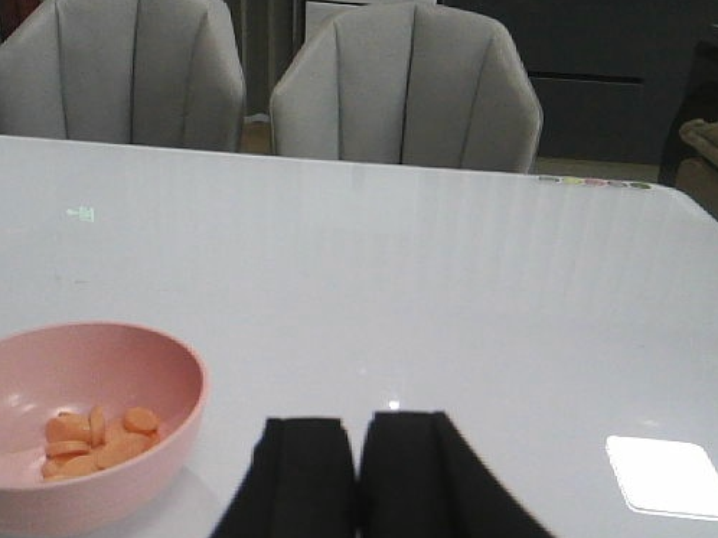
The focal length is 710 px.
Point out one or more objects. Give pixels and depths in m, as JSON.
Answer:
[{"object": "bowl", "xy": [49, 430], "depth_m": 0.374}]

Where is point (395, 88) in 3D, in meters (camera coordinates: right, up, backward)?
(0.068, 0.335, -1.327)

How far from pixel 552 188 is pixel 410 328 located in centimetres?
41.4

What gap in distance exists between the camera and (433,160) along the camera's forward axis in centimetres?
132.6

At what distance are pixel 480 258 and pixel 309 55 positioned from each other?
74.0 centimetres

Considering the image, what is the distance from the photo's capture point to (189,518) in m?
0.346

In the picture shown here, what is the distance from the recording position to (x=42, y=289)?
55.1cm

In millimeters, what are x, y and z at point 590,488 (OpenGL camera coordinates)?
(125, -119, -390)

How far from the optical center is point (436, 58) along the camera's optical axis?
1.305m

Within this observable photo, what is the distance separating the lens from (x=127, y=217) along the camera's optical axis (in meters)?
0.697

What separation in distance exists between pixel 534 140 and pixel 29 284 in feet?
2.909

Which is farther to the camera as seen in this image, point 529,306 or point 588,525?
point 529,306

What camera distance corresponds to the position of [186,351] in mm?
382

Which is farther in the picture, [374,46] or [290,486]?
[374,46]

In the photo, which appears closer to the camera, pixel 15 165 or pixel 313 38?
pixel 15 165

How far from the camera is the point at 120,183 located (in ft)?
2.571

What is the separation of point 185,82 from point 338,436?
132.8 cm

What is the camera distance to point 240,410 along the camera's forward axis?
427 millimetres
